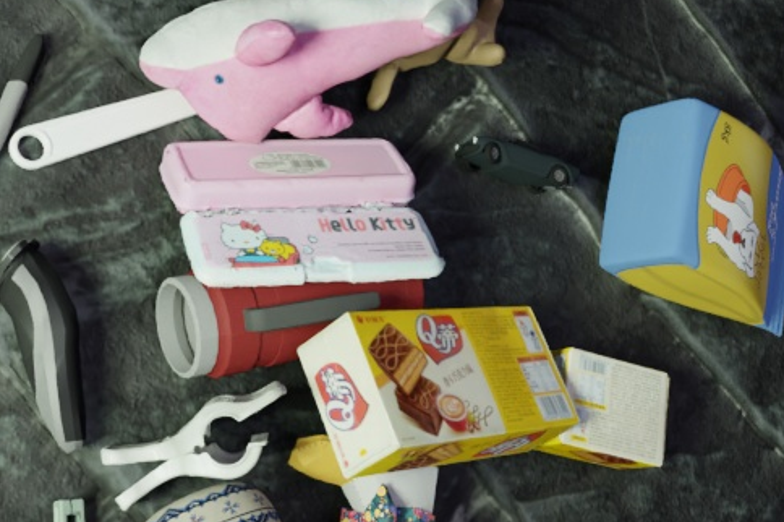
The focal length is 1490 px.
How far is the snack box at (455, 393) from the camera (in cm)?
115.4
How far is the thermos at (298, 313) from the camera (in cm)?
114.5
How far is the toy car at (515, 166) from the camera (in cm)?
129.7
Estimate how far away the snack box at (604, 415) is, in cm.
126.8
